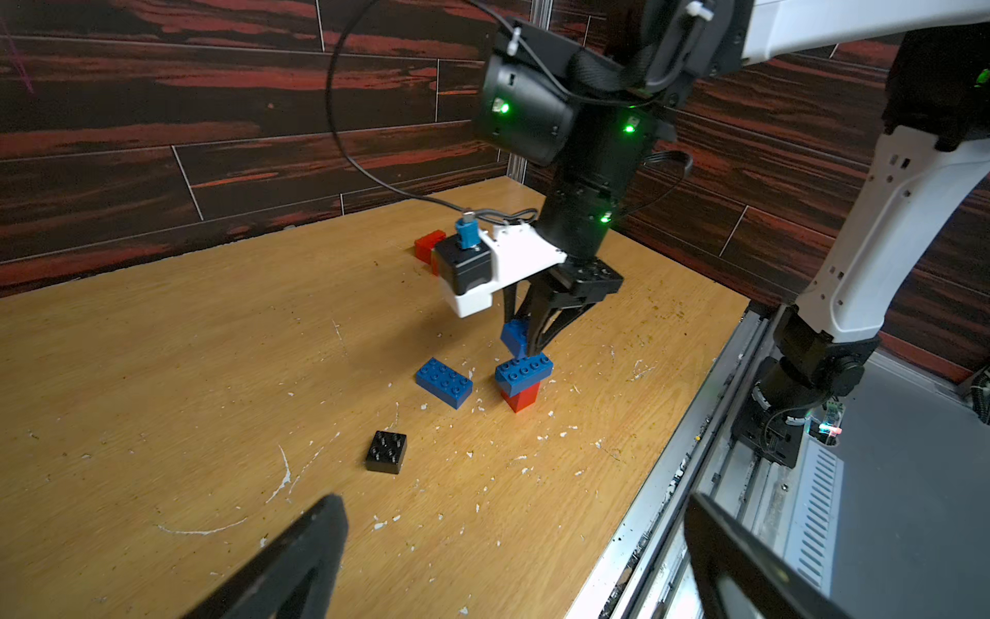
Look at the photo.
range to the blue oblong brick @ (522, 370) from gripper tips - 296 mm
